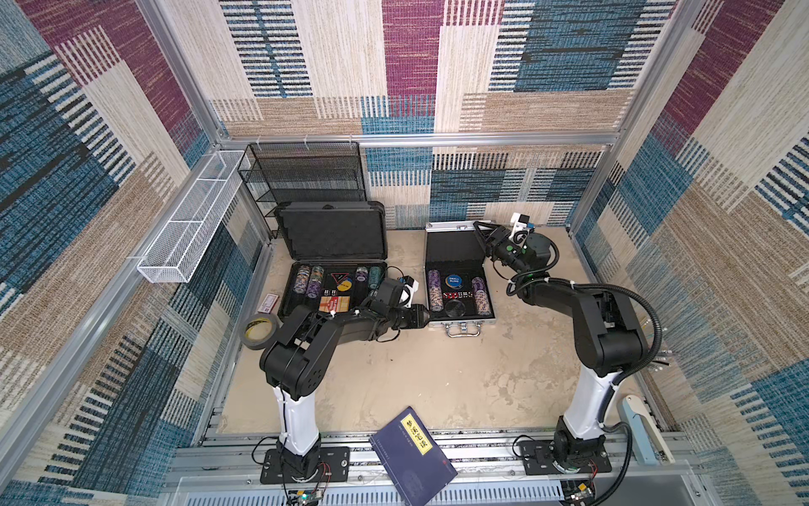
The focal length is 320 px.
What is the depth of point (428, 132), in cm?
96.4
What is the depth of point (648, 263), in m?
0.89
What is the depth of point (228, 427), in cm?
81.1
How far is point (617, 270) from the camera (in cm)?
102.2
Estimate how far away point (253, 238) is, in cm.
117.9
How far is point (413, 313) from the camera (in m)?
0.87
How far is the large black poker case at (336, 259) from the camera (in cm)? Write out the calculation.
Endpoints: (285, 259), (387, 259)
Actual size ≈ 34.3 cm
Apparent size = 387 − 285 = 102 px
Distance = focal length × actual size ÷ apparent size = 320 × 34.3 ÷ 102 = 107.6 cm
